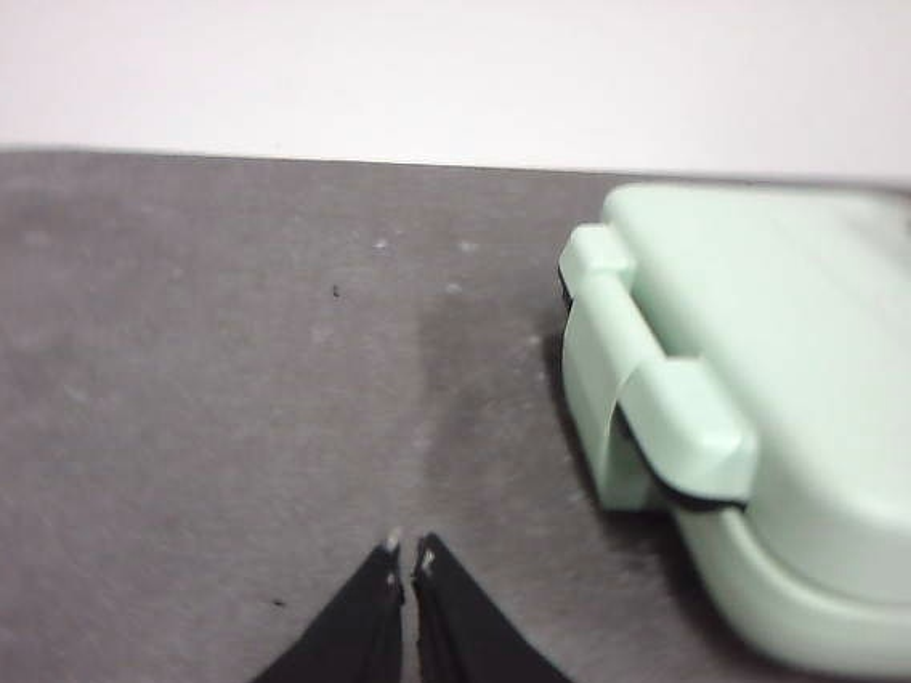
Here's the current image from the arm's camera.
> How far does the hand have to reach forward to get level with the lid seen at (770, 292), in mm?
173
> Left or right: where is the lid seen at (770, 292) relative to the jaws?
right
